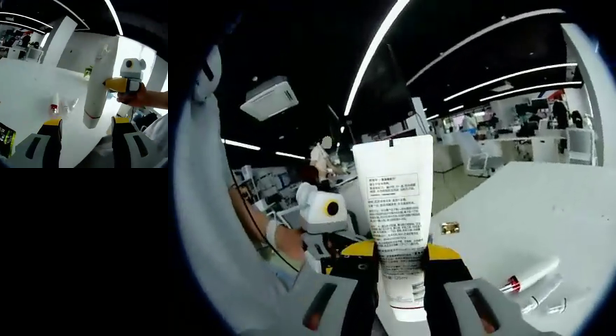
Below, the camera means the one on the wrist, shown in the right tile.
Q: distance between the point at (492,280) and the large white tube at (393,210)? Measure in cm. approximately 32.0 centimetres
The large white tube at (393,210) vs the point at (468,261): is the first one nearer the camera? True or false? true
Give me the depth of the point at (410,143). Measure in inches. approximately 3.3 inches
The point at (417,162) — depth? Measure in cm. approximately 8.6 centimetres
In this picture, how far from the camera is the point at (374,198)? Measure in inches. approximately 3.5 inches
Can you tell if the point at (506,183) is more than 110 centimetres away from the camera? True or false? false
